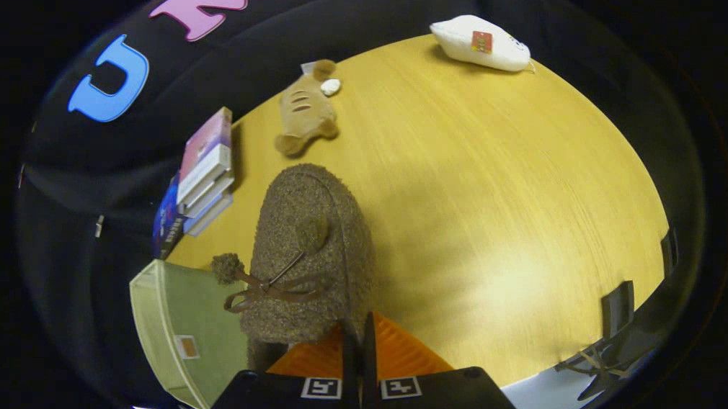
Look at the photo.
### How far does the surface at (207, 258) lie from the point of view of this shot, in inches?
17 in

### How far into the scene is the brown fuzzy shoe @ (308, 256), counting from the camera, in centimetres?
13 cm

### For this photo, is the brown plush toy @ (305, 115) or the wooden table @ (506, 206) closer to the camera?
The wooden table

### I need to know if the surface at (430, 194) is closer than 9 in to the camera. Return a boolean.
False

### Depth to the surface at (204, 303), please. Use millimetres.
252 mm

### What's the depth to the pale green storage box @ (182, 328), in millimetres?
191 mm

